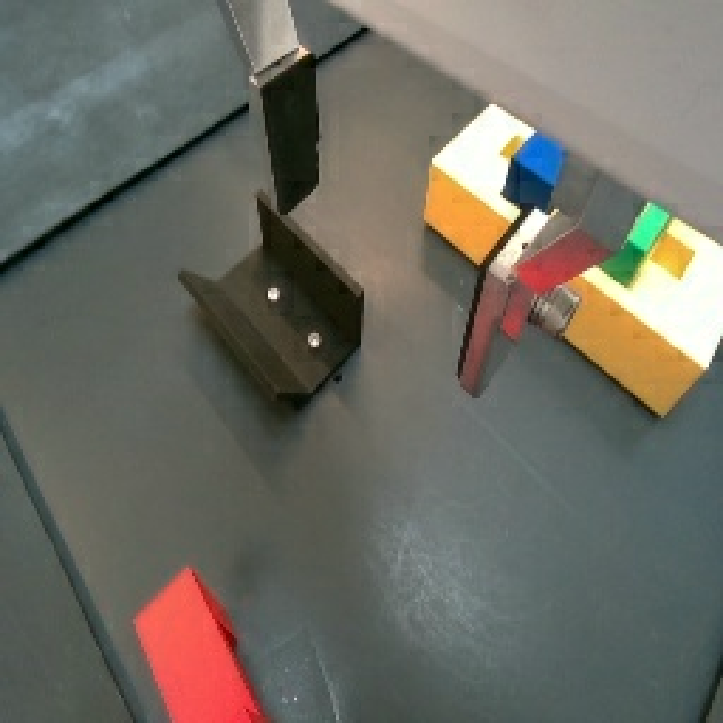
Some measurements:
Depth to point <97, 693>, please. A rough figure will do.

About 24 cm

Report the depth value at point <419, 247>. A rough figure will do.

About 41 cm

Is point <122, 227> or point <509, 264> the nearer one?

Point <509, 264>

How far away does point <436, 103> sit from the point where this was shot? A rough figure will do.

About 51 cm

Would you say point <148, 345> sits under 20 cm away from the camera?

No

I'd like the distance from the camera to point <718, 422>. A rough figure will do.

About 33 cm

